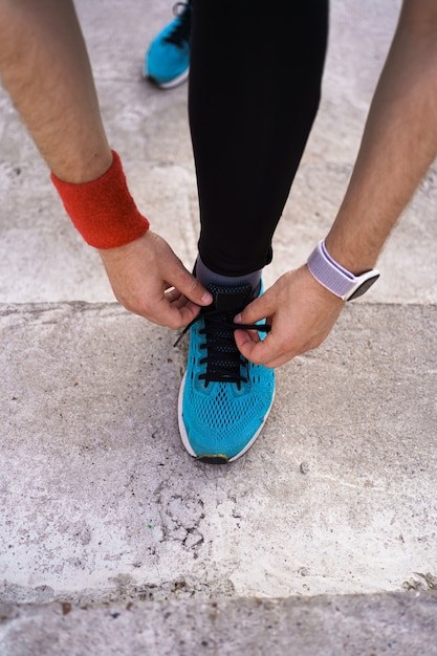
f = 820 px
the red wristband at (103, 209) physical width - 65 mm.
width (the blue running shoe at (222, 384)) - 104 mm.
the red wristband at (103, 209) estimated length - 104 mm.
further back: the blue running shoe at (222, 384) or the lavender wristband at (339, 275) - The blue running shoe.
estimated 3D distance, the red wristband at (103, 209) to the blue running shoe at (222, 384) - 268 mm.
